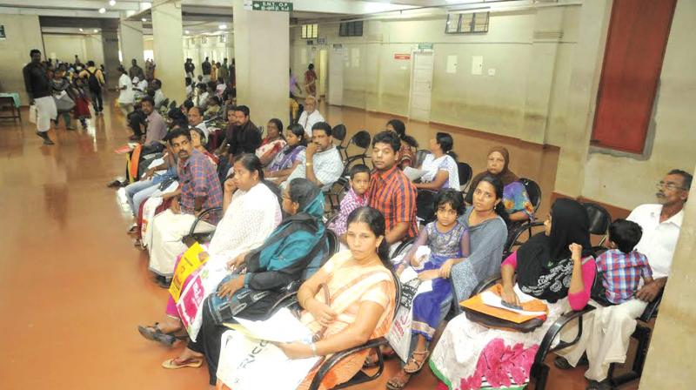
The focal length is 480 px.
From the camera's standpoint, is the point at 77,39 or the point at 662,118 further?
the point at 77,39

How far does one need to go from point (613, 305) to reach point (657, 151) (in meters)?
3.80

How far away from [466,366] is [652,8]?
195 inches

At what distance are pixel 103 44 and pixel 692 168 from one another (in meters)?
24.5

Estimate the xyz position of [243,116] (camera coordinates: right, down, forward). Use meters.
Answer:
(-1.24, -0.93, 5.75)

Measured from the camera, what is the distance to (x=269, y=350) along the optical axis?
2055 mm

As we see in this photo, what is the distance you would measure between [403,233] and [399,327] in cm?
65

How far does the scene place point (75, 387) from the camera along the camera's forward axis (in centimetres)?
262

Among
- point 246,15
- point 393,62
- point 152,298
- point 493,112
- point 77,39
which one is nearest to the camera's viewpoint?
point 152,298

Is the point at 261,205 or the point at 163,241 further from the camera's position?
the point at 163,241

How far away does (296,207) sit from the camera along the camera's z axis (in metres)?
2.83

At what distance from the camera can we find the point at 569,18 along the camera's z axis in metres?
9.05

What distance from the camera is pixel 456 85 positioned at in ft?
39.2

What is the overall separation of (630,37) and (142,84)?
12.2 metres

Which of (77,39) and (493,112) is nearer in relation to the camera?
(493,112)

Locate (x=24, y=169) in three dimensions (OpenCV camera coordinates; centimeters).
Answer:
(-491, -39, 736)

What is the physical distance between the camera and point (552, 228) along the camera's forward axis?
2463 millimetres

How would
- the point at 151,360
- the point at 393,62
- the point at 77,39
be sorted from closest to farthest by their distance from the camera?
the point at 151,360 < the point at 393,62 < the point at 77,39

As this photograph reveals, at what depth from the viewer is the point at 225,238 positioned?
9.87ft

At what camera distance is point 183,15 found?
17047 mm

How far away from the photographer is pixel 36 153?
8.47 metres

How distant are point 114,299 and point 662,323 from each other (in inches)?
135

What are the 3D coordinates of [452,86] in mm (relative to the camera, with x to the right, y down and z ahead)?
(2605, -2692, 12039)
